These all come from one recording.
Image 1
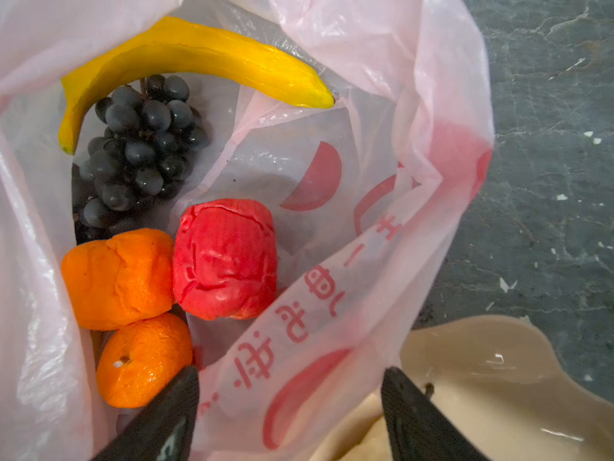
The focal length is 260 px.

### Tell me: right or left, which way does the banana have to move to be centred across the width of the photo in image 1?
right

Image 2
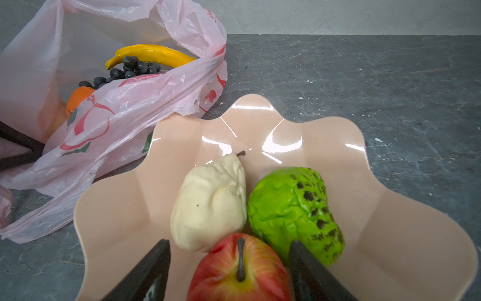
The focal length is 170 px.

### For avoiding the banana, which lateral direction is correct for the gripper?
right

